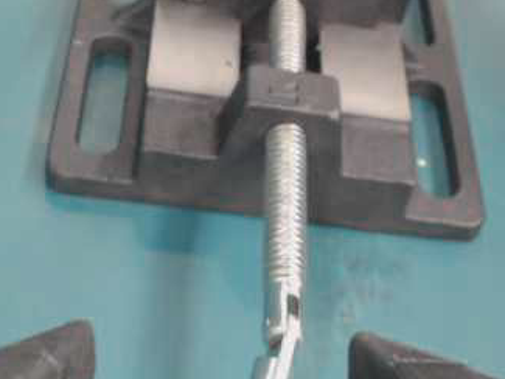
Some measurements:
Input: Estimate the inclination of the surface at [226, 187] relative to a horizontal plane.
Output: about 86°
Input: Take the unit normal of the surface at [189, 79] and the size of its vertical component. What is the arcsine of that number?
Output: about 89°
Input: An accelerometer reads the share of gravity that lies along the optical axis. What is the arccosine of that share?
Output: about 46°
